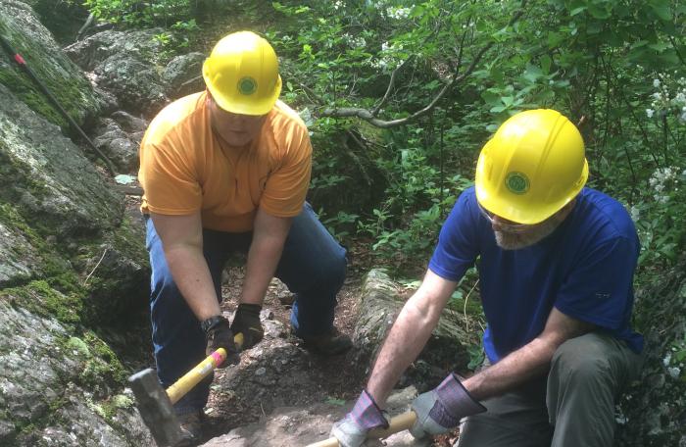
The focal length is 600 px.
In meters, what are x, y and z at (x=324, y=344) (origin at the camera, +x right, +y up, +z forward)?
(-0.11, -0.72, 3.56)

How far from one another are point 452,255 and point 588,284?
0.53 metres

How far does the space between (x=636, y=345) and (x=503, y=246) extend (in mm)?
651

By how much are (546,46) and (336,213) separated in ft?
8.09

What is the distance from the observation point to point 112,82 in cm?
652

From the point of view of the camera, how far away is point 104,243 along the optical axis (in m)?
3.46

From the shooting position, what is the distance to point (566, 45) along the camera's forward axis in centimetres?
289

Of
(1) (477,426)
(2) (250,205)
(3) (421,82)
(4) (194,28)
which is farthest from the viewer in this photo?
(4) (194,28)

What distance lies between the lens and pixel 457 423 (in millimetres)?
2430

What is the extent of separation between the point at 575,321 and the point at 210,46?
6.42m

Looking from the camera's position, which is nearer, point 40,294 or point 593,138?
point 40,294

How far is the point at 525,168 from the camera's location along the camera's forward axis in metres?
2.15

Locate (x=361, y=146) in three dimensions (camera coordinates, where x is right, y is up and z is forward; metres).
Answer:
(0.16, 0.68, 5.36)

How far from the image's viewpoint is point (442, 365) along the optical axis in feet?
10.7

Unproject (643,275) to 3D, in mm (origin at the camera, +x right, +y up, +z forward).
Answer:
(1493, -261, 2994)

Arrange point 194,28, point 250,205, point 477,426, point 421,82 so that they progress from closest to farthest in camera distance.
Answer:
point 477,426
point 250,205
point 421,82
point 194,28

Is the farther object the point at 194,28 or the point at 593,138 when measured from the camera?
the point at 194,28

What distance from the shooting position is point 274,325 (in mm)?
3902

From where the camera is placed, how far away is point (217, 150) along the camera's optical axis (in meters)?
2.78

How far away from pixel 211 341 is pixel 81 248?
1.07 metres

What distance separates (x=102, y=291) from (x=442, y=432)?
1940mm

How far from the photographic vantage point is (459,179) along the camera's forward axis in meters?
4.05
